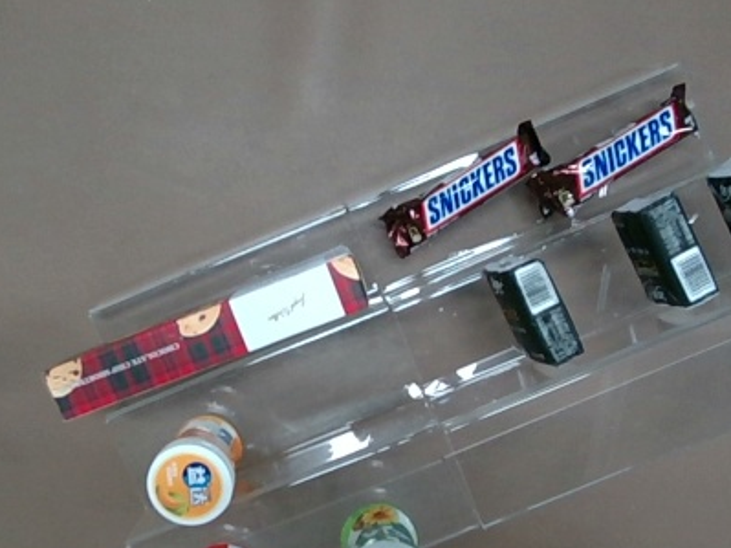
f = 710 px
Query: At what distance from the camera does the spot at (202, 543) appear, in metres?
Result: 0.464 m
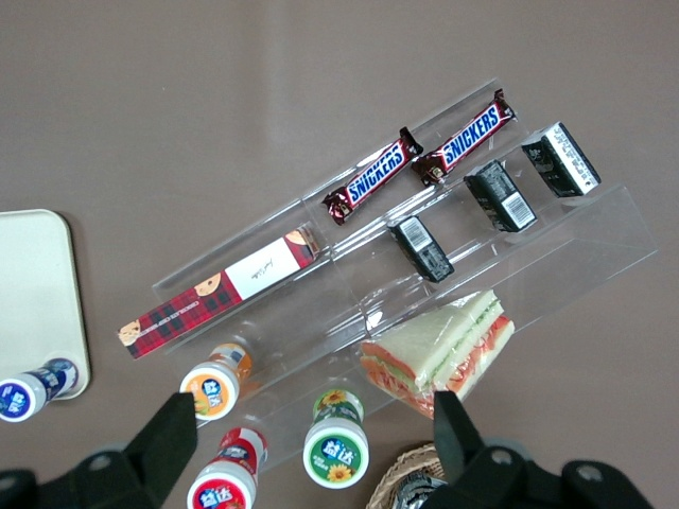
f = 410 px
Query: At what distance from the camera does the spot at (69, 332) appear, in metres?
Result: 0.565 m
